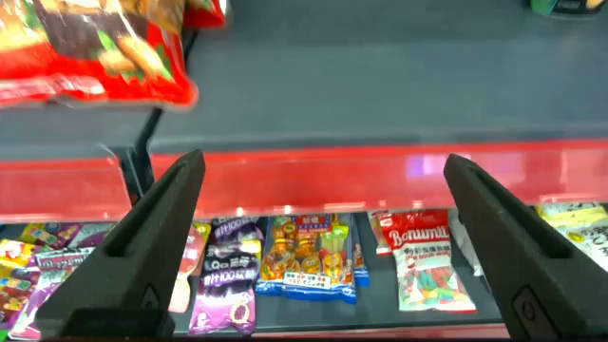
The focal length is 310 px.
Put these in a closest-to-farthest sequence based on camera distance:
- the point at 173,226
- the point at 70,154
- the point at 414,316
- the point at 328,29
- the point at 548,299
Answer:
the point at 548,299, the point at 173,226, the point at 70,154, the point at 328,29, the point at 414,316

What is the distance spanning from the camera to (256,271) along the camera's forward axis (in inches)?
20.70

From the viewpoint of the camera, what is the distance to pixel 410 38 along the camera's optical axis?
0.267 meters

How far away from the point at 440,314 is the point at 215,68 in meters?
0.479

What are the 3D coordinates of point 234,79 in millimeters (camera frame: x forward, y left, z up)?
(230, 50, 72)

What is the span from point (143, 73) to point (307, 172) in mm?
130

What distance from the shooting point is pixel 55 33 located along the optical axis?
198 mm

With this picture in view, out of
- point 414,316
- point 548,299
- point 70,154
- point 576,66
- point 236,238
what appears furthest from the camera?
point 236,238

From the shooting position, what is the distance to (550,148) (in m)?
0.180

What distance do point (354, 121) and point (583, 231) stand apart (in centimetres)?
61.7

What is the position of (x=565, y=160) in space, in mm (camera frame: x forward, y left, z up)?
(182, -155, 10)

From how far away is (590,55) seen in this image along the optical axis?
0.235 metres

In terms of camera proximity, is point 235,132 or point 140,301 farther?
point 235,132

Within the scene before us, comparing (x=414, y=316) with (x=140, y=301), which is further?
(x=414, y=316)

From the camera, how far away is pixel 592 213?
0.587 metres

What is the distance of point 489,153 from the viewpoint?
0.591 feet

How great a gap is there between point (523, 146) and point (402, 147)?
0.071 metres

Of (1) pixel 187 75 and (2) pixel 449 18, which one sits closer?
(1) pixel 187 75

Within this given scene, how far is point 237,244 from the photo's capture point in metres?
0.565

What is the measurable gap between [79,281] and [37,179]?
16.2 cm

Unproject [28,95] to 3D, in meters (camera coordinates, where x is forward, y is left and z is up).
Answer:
(0.215, 0.190, 0.056)

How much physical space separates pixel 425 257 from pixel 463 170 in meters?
0.453

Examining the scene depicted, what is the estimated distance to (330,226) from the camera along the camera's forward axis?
0.554m
